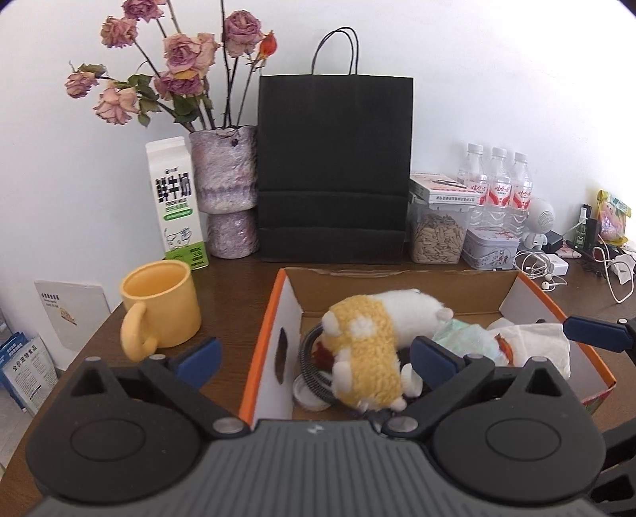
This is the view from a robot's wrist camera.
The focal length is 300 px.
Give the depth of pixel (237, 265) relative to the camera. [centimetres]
52.0 centimetres.
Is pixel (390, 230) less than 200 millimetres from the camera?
No
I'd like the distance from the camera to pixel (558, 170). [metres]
Depth: 0.521 metres.
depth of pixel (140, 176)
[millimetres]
Pixel (140, 176) sits about 583 millimetres away.
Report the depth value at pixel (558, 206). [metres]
I'd estimate 0.559 metres.
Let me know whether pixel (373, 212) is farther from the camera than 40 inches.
No
